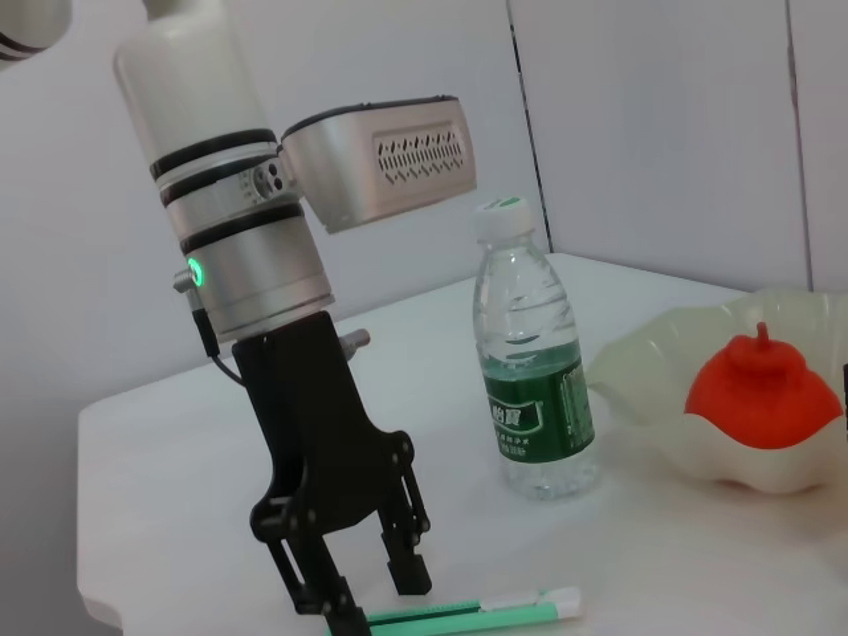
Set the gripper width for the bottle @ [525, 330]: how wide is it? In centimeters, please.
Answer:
5.7 cm.
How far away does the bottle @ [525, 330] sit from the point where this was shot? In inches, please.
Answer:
17.5 in.
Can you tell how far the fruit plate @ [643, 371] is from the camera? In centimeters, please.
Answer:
53.3 cm.
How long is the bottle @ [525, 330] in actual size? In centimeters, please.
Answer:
17.4 cm.
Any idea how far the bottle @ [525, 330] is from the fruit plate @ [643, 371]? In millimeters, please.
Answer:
128 mm.
